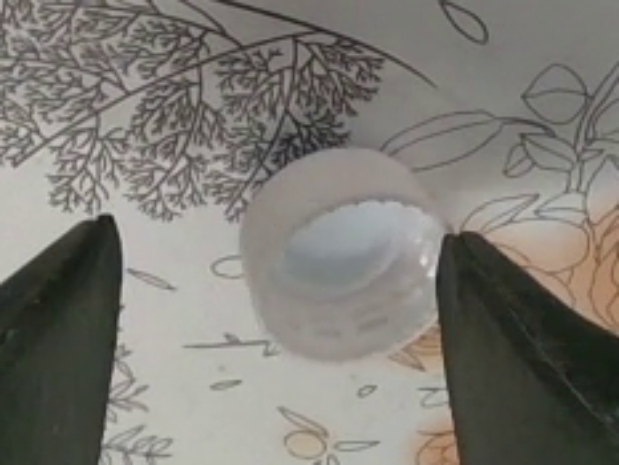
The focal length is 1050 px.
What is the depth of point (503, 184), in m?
0.159
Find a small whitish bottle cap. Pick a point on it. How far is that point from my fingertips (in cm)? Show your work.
Where the fingertips would meet: at (277, 247), depth ≈ 14.9 cm
Small whitish bottle cap: at (344, 251), depth ≈ 15.7 cm
Ahead = object depth − fingertip depth = 15.7 − 14.9 = 0.8 cm
Right of the fingertips ≈ 1.0 cm
Down from the fingertips ≈ 0.2 cm
Straight-line distance = √(ahead² + right² + down²) = √(0.8² + 1.0² + 0.2²) = 1.3 cm
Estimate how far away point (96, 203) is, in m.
0.169
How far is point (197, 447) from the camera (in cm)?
19.8
